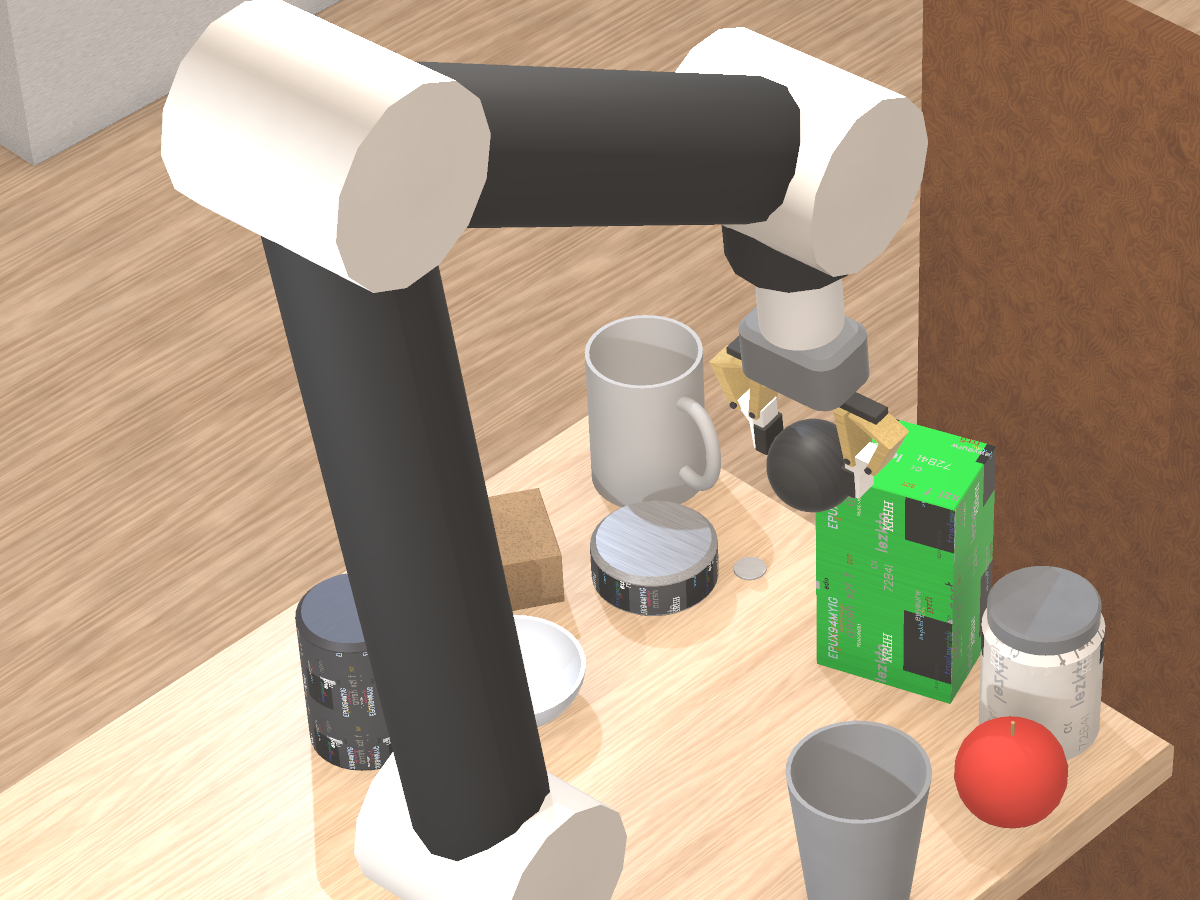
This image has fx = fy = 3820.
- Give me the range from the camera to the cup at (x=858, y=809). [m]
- Approximately 2.31 m
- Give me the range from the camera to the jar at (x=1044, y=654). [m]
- Approximately 2.34 m
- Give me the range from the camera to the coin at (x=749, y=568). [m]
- Approximately 2.56 m
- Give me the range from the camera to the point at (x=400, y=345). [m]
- Approximately 1.86 m
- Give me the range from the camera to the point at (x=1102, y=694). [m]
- Approximately 3.02 m
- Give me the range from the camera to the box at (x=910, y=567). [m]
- Approximately 2.39 m
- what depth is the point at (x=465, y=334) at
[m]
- Approximately 3.97 m
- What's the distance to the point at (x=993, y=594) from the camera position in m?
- Approximately 2.37 m
